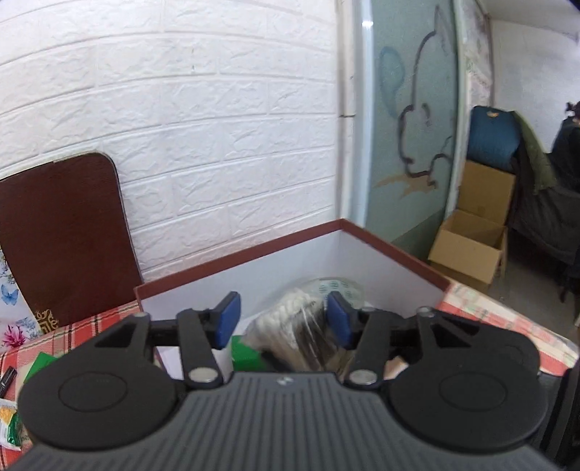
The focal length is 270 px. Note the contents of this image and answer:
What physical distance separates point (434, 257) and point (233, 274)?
1.014 m

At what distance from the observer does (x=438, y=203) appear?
1.156 m

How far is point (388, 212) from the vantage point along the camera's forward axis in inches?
32.59

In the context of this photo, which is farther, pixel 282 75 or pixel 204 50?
pixel 282 75

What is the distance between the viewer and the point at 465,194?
1.211 metres

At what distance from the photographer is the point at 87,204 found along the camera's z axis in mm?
295

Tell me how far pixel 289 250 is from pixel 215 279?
10.0cm

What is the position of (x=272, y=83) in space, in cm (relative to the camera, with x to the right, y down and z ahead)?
(-1.7, -27.7, 44.2)

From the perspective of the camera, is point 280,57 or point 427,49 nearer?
point 280,57

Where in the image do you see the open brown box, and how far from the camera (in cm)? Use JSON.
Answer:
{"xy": [254, 253], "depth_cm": 30.3}

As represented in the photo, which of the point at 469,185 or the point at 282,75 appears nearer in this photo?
the point at 282,75

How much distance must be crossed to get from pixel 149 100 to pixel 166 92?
1.11 inches

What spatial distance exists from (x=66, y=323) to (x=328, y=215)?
1.992 ft

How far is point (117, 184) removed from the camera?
12.52 inches

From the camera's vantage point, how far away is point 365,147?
2.005ft

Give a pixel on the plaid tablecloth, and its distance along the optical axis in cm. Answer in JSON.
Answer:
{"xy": [500, 315], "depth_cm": 29.8}

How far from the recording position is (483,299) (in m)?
0.339

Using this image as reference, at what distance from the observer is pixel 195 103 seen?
1.217ft

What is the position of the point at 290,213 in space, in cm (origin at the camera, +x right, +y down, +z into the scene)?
(1.8, -4.4, 58.2)
